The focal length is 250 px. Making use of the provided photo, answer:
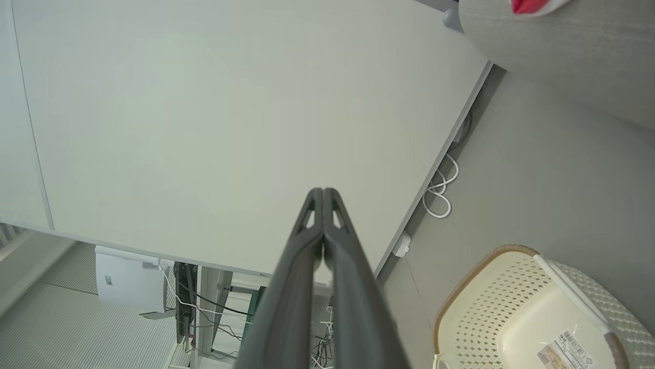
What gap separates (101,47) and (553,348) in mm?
1127

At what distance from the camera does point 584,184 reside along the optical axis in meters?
0.431

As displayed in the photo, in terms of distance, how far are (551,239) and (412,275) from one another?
485 millimetres

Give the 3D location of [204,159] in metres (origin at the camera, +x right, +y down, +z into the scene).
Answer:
(-0.352, -0.071, 0.728)

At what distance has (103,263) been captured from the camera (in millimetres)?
1082

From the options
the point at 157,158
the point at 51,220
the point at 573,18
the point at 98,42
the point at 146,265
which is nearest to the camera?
the point at 573,18

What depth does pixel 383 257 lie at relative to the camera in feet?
3.124

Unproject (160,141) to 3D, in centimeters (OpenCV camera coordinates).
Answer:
(-46.1, -11.8, 69.4)

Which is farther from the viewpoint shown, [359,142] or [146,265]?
[146,265]

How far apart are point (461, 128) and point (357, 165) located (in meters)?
0.345

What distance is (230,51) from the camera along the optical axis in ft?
1.951

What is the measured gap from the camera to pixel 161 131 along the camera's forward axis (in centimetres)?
68.1

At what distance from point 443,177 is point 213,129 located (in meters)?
0.727

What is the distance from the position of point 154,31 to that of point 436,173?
0.900 meters

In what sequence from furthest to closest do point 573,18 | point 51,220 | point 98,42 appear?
1. point 51,220
2. point 98,42
3. point 573,18

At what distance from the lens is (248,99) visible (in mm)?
652

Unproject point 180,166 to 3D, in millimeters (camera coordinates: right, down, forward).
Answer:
(-426, -50, 734)

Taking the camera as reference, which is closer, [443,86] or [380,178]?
[443,86]

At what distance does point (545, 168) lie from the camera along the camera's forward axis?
0.507 meters

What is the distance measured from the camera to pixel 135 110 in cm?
65.0

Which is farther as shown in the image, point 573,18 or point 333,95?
point 333,95

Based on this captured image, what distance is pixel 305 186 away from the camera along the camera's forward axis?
78.7 centimetres

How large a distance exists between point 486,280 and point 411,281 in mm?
463
